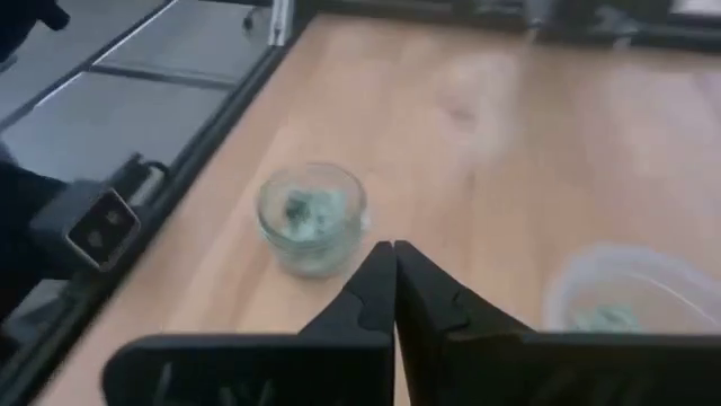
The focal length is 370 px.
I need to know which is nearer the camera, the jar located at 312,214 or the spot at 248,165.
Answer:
jar located at 312,214
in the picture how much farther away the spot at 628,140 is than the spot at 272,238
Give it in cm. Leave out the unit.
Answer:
12.2
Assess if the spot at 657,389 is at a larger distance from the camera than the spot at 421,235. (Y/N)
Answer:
N
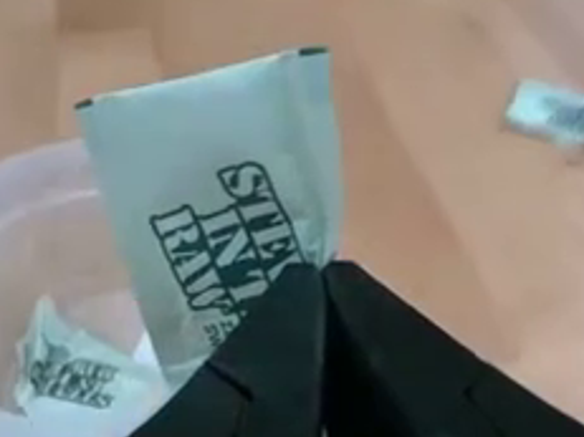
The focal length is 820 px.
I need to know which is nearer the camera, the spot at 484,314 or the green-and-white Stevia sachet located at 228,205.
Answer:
green-and-white Stevia sachet located at 228,205
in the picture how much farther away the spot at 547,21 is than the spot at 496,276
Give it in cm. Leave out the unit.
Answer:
13.6
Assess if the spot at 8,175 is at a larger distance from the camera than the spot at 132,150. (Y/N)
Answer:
Y
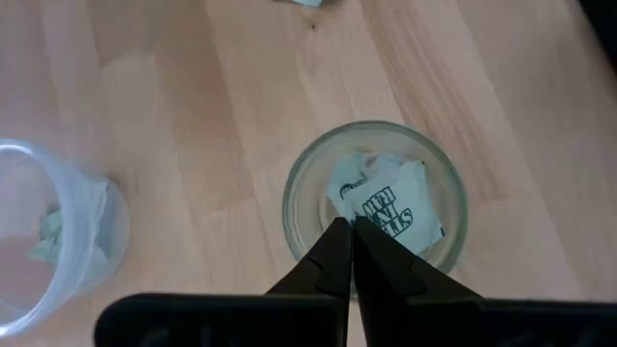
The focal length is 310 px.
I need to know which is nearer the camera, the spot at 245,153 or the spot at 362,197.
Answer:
spot at 362,197
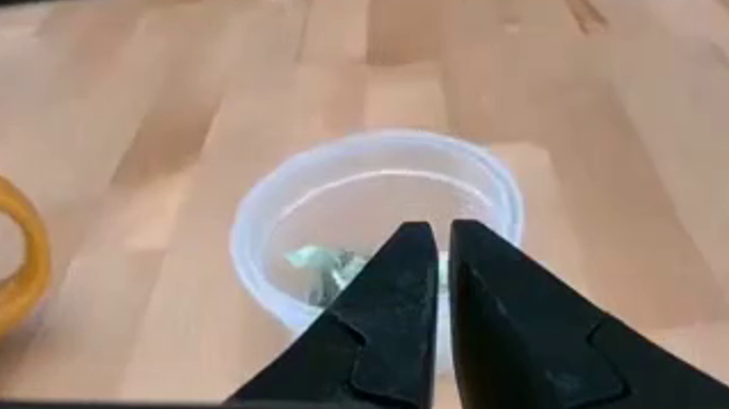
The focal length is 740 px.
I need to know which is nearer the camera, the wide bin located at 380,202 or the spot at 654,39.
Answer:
wide bin located at 380,202
